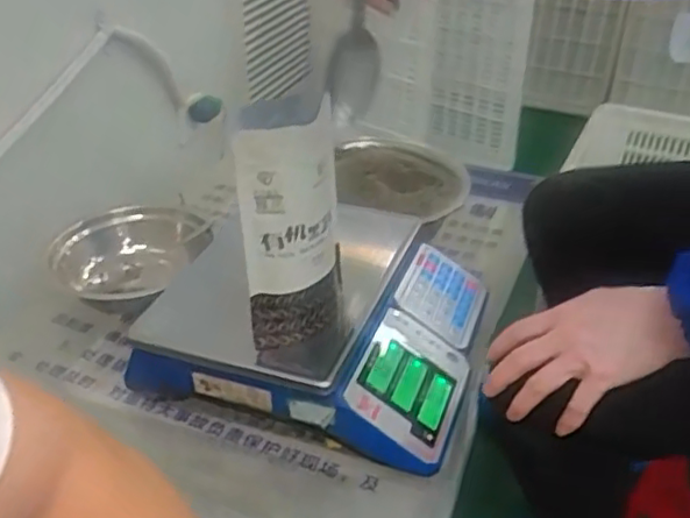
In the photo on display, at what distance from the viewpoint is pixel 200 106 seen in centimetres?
151.3

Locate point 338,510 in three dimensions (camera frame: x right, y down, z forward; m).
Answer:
(-0.007, 0.250, 0.717)

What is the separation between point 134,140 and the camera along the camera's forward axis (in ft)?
4.526

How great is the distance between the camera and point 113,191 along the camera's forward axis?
145.8cm

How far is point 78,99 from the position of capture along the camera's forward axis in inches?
53.76

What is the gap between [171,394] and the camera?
76.1 cm

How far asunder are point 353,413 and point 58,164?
1048 millimetres

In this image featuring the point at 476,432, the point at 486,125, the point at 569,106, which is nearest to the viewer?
the point at 476,432

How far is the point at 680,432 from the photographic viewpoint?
637 mm

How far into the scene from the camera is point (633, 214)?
0.997 m

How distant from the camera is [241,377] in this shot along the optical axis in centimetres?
67.5

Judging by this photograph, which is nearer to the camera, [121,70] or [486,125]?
[121,70]

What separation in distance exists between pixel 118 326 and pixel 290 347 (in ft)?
0.988

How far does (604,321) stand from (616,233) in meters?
0.447

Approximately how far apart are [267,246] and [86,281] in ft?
1.356

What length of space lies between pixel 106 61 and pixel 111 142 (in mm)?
170

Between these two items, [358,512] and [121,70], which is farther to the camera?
[121,70]

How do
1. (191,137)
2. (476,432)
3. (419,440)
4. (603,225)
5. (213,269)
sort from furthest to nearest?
(191,137)
(476,432)
(213,269)
(603,225)
(419,440)

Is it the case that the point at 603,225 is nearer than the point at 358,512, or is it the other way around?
the point at 358,512

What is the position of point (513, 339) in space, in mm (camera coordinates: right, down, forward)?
(155, 74, 663)

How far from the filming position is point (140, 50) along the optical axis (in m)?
1.258

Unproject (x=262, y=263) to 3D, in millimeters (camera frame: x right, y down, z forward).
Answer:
(-72, 4, 623)

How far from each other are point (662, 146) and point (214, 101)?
960mm
